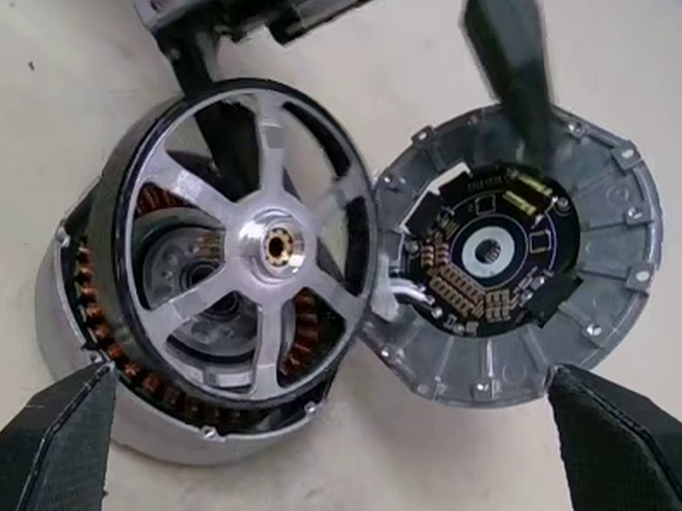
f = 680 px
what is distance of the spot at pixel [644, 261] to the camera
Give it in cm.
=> 17.6cm or so.
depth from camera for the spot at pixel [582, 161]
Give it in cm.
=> Roughly 18.9cm.
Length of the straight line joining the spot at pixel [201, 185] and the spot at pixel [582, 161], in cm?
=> I get 10.0cm.
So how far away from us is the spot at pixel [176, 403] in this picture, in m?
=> Approximately 0.173m.
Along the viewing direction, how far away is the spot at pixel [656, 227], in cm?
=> Roughly 17.8cm.
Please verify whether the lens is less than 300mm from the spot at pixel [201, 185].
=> Yes
